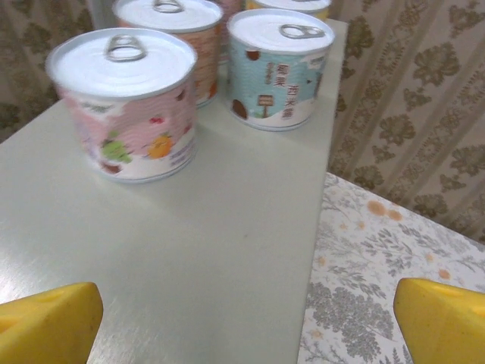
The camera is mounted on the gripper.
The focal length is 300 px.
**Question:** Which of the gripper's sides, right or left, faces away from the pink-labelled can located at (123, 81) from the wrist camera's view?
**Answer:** right

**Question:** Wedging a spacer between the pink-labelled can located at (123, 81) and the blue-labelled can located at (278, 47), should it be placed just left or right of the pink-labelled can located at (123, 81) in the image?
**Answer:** right

